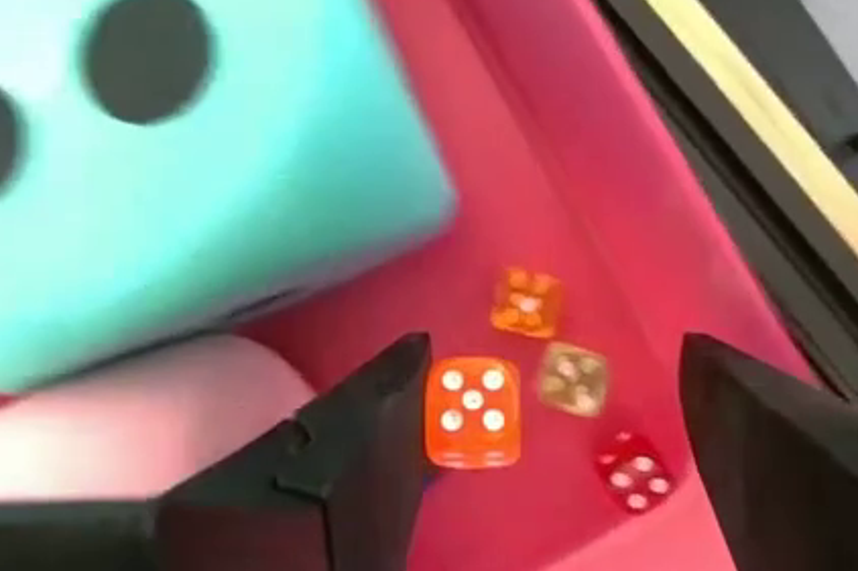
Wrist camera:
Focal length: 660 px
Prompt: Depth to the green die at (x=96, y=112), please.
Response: It's roughly 7.9 centimetres from the lens.

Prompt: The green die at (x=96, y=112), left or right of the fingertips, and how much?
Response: Approximately 5.9 centimetres left.

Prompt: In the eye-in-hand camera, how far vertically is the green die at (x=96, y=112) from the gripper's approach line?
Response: Move 4.3 centimetres up.

